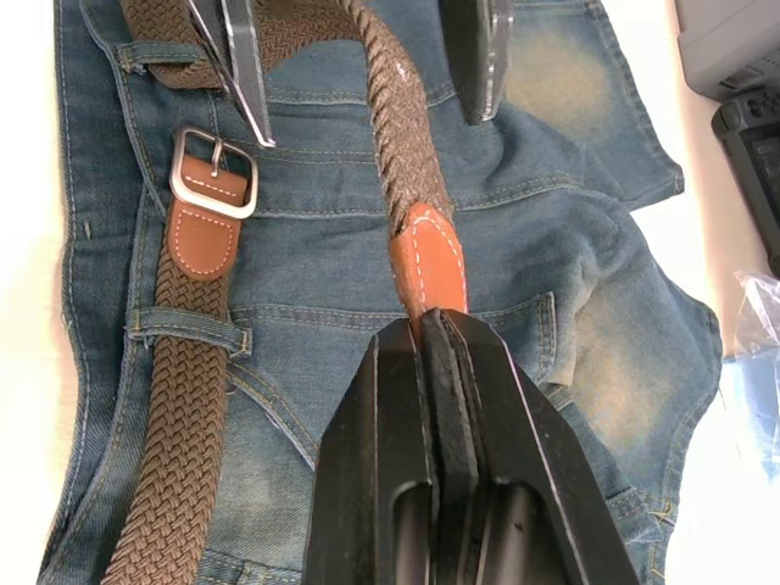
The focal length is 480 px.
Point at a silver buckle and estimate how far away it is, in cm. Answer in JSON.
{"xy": [183, 191], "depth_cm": 21.3}
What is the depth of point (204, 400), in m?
0.194
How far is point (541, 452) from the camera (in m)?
0.061
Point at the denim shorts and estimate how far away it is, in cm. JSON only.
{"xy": [549, 177], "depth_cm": 33.3}
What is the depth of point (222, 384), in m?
0.203
